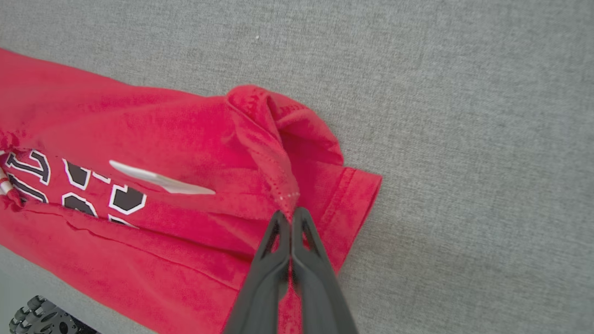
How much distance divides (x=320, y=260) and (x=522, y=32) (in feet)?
0.481

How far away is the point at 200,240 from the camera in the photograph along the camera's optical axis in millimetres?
162

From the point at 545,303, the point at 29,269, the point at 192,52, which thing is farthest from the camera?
the point at 29,269

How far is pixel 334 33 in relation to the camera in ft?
0.499

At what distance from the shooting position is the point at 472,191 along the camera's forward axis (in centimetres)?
13.0

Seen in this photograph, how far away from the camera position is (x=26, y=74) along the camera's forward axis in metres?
0.197

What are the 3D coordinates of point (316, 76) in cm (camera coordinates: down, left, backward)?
(-4.9, -1.0, -15.1)

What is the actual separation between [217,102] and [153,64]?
67 mm

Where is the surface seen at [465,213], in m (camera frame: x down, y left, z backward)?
(0.022, -0.080, -0.129)

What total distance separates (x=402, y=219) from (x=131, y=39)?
20.4cm

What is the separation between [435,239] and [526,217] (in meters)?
0.041

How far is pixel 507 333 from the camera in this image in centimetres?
12.1

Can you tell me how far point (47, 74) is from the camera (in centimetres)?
19.3

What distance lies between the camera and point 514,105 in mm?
130

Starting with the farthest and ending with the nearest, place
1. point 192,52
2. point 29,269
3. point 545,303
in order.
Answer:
point 29,269
point 192,52
point 545,303

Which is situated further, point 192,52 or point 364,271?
point 192,52

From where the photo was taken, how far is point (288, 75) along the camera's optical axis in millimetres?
155

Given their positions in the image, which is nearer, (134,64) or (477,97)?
(477,97)

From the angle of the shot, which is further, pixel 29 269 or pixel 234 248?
pixel 29 269

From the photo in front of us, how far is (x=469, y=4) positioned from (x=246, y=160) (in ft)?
0.443

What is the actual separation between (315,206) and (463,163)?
74 mm

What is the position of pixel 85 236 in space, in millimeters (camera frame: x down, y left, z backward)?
(47, 145, -174)

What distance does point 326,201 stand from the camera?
0.451ft
